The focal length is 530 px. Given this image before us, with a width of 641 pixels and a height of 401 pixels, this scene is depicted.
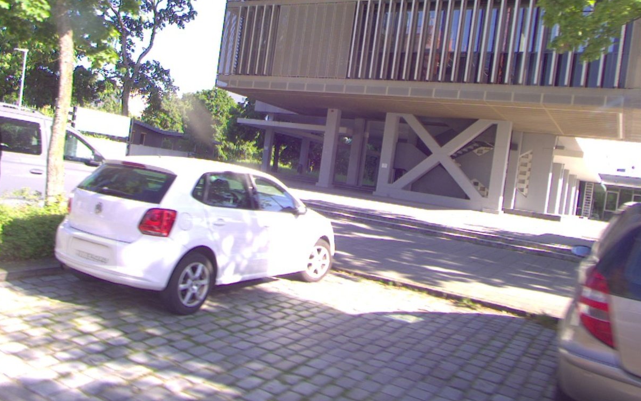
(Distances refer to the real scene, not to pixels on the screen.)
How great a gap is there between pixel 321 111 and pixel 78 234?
2788cm

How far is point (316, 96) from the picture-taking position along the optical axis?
26188 mm

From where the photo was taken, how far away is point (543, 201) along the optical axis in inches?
1123

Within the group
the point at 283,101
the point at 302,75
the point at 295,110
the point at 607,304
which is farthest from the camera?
the point at 295,110

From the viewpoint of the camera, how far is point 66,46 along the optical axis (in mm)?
6723

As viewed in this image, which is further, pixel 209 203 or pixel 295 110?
pixel 295 110

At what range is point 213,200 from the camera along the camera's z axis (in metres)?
5.43

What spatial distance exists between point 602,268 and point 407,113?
81.1 feet

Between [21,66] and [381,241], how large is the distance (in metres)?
23.3

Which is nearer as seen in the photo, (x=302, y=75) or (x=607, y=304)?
(x=607, y=304)

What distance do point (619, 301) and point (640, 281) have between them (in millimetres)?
169

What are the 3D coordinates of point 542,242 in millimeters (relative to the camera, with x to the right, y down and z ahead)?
(5607, 1009, 13571)

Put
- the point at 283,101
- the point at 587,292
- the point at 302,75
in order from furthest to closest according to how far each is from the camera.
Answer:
the point at 283,101
the point at 302,75
the point at 587,292

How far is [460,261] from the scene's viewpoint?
1019 centimetres

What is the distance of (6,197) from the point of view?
22.0 feet

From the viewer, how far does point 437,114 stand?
26666 mm

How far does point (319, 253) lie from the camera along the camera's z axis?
7240mm

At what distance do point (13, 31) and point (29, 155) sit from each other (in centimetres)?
196

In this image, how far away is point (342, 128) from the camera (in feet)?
108

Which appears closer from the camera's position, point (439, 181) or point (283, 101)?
point (439, 181)

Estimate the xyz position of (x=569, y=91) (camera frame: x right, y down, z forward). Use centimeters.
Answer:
(921, -389, 1964)

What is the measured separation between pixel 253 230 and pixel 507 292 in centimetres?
413

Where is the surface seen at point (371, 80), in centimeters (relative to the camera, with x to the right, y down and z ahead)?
(227, -517, 2353)
